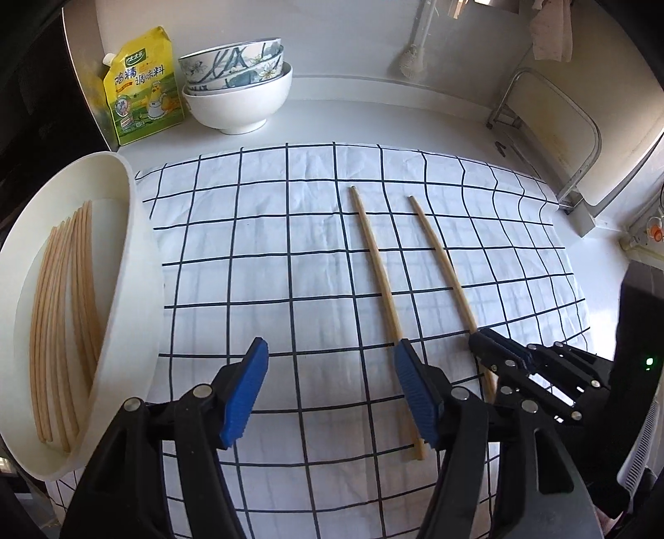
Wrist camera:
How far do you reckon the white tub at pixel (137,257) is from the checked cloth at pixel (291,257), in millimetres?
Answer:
114 millimetres
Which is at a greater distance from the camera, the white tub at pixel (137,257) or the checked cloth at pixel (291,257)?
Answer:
The checked cloth
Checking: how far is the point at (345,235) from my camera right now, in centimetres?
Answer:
20.9 centimetres
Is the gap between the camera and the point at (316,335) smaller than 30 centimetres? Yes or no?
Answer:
Yes
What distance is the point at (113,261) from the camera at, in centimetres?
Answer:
15.4 centimetres
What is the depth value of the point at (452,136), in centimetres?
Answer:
31.5 centimetres
